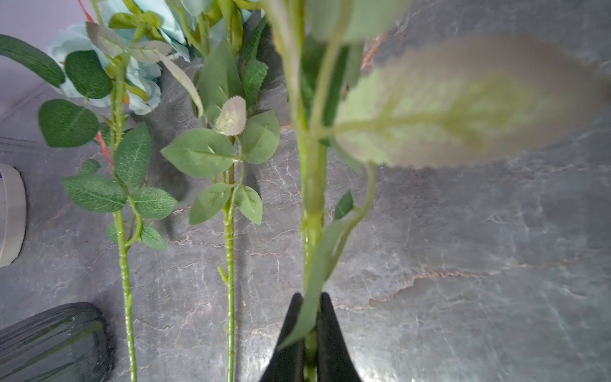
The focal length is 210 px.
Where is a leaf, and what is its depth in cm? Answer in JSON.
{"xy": [68, 123], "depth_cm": 15.6}
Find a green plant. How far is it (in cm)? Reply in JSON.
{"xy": [204, 153], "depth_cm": 13.5}
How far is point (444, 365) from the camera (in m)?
0.12
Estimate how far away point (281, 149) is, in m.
0.16
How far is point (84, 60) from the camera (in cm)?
17.6
